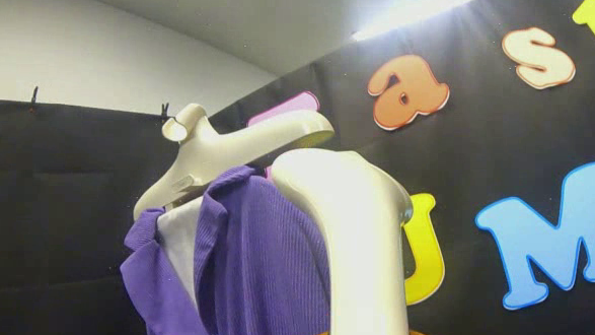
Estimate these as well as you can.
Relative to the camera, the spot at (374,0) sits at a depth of 2.56 m.
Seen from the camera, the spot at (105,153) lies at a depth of 1.09 m.
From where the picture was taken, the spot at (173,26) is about 2.39 m away.
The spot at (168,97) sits 2.10 m from the camera.
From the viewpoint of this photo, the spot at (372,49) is 1.04 m away.
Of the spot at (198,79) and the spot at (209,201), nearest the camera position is the spot at (209,201).
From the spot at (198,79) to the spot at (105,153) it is 1.55 m.
